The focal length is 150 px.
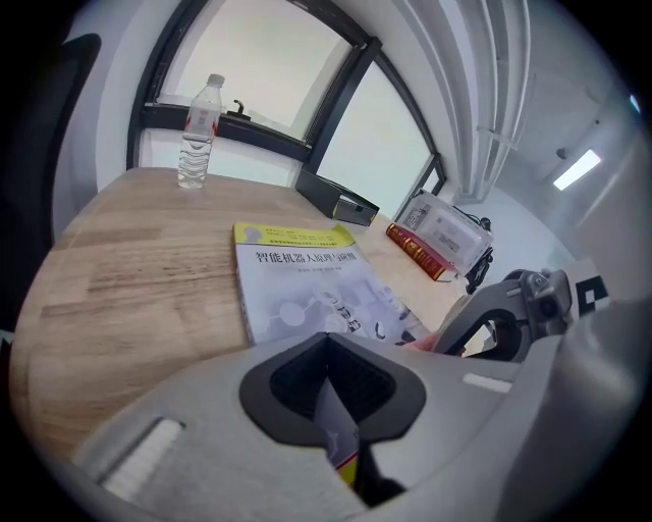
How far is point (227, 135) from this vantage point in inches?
20.46

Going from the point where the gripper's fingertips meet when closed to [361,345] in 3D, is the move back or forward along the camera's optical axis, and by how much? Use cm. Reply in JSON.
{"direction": "back", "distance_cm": 2.7}

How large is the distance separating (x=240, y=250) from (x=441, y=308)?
381 millimetres

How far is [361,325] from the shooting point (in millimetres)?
140

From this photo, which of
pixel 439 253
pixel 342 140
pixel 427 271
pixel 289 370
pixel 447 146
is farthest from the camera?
pixel 447 146

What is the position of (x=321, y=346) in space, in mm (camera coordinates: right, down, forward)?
(-3, 58, 94)

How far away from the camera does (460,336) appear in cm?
9.9

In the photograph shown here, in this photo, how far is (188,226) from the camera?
0.16 meters

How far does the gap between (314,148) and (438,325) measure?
3.165ft

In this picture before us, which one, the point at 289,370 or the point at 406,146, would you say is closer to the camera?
the point at 289,370

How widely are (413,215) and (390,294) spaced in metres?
0.68

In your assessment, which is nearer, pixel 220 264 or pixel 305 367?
pixel 305 367

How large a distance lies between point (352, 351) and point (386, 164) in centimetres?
164.2

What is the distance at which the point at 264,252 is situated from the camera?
0.547 ft

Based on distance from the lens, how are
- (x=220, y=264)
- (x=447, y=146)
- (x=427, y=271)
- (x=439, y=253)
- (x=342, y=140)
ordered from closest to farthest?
(x=220, y=264), (x=427, y=271), (x=439, y=253), (x=342, y=140), (x=447, y=146)

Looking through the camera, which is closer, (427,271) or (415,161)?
(427,271)

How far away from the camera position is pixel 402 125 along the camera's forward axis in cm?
106.1

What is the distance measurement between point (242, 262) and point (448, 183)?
136.67 inches

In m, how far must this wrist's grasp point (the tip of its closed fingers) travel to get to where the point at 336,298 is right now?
0.05

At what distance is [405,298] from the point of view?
0.25m

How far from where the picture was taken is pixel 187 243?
0.14 metres

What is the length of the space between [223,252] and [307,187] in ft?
1.40

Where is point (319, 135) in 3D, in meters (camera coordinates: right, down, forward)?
(-0.034, -0.699, 0.731)

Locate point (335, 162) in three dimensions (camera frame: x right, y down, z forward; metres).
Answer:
(0.072, -0.675, 0.975)

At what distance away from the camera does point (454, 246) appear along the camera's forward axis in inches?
22.75

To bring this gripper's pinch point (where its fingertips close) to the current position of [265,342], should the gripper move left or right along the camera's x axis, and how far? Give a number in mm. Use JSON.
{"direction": "left", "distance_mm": 49}

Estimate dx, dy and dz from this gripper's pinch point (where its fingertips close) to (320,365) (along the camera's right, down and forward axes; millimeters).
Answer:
(-11, 17, -21)
